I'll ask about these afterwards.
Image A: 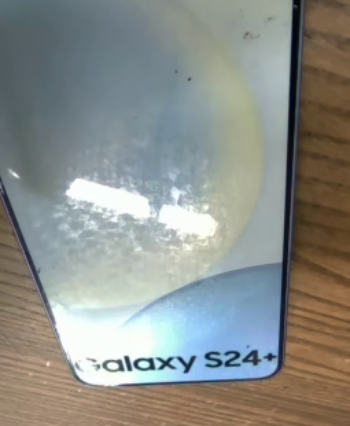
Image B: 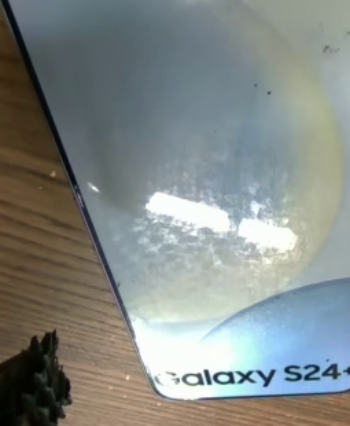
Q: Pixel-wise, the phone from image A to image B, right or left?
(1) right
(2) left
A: (1)
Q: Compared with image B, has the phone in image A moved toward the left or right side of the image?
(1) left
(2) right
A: (1)
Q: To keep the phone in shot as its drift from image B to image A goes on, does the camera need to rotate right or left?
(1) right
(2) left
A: (2)
